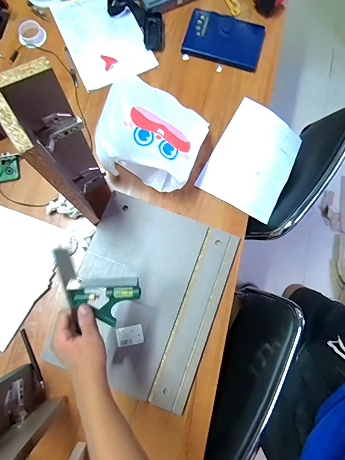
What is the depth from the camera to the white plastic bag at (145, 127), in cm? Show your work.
Opposite edges: (100, 116), (197, 156)
True size across the line of sight ≈ 24.7 cm
Size in the image = sqrt((197 - 100)^2 + (156 - 116)^2) = 105 px
Focal length ≈ 290 px
Depth = focal length * true size / size in the image = 290 * 24.7 / 105 = 68.2 cm
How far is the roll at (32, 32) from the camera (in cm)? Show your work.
Opposite edges: (17, 33), (46, 33)
True size across the line of sight ≈ 8.0 cm
Size in the image = 46 - 17 = 29 px
Depth = focal length * true size / size in the image = 290 * 8.0 / 29 = 80.0 cm
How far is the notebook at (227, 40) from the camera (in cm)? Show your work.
Opposite edges: (186, 29), (261, 49)
True size across the line of sight ≈ 21.5 cm
Size in the image = sqrt((261 - 186)^2 + (49 - 29)^2) = 78 px
Depth = focal length * true size / size in the image = 290 * 21.5 / 78 = 79.9 cm
